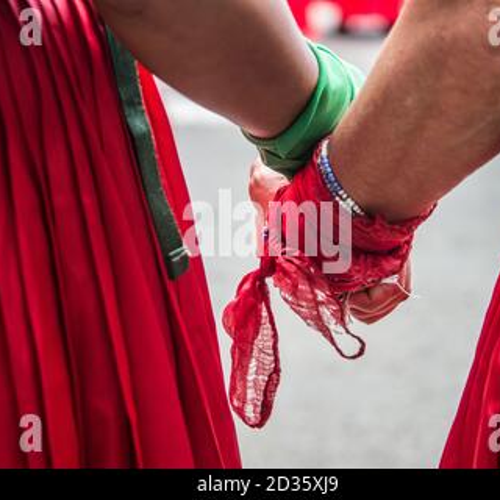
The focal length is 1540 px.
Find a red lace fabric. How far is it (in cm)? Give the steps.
Location: (305, 286)
Edges: (230, 399), (355, 217)
Span in pixels = √((355 − 230)² + (399 − 217)²) = 221 px
Physical span ≈ 13.8 cm
Depth = focal length × physical span ÷ span in pixels = 1540 × 13.8 ÷ 221 = 96.2 cm
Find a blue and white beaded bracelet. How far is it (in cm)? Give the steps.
Location: (336, 183)
Edges: (319, 150), (360, 216)
Span in pixels = √((360 − 319)² + (216 − 150)²) = 78 px
Physical span ≈ 4.6 cm
Depth = focal length × physical span ÷ span in pixels = 1540 × 4.6 ÷ 78 = 90.8 cm
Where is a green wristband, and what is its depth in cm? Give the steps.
Location: (313, 114)
Edges: (275, 169), (349, 64)
Span in pixels = √((349 − 275)² + (169 − 64)²) = 128 px
Physical span ≈ 7.7 cm
Depth = focal length × physical span ÷ span in pixels = 1540 × 7.7 ÷ 128 = 92.6 cm
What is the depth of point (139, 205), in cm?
85.7
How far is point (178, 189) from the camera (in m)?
0.920
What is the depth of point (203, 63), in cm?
82.9
